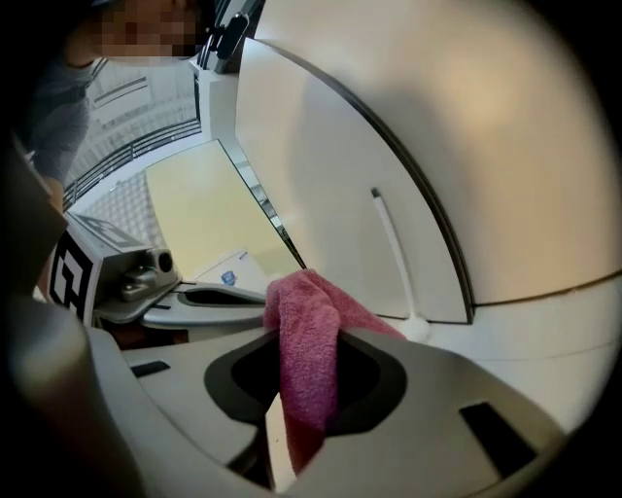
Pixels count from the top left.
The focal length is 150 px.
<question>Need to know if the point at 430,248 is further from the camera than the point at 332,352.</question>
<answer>yes</answer>
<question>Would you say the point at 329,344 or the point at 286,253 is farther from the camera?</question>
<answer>the point at 286,253</answer>
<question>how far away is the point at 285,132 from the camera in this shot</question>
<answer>approx. 556 millimeters</answer>
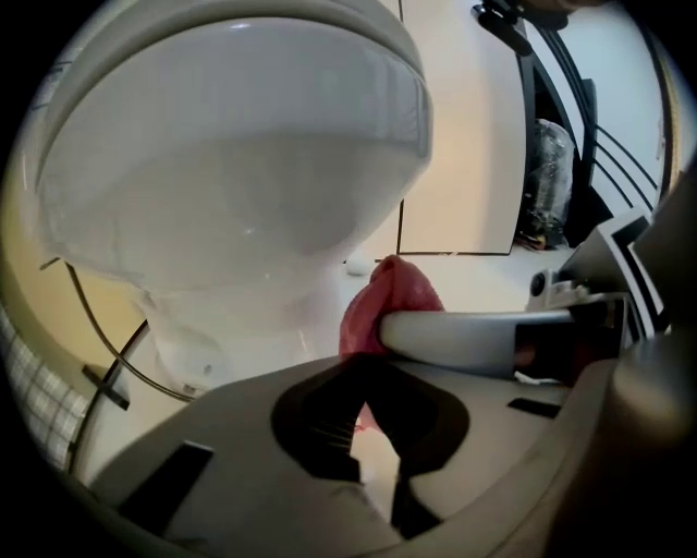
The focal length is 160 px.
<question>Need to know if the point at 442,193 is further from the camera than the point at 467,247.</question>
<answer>no</answer>
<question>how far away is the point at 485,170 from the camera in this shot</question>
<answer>approx. 505 millimeters</answer>
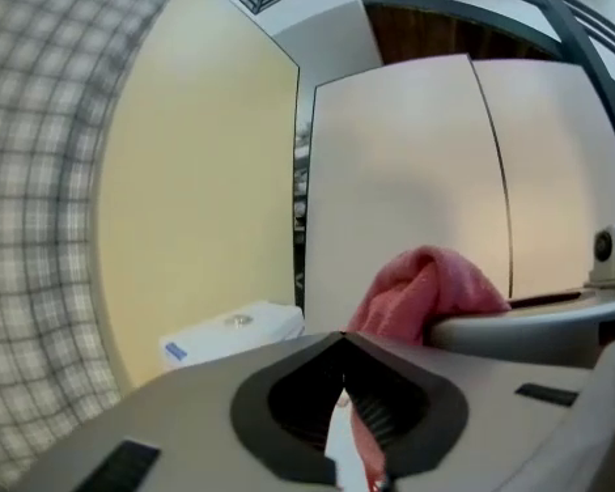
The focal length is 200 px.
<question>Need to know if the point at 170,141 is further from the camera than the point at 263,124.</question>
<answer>no</answer>
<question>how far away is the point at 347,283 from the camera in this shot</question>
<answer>approx. 792 millimeters</answer>
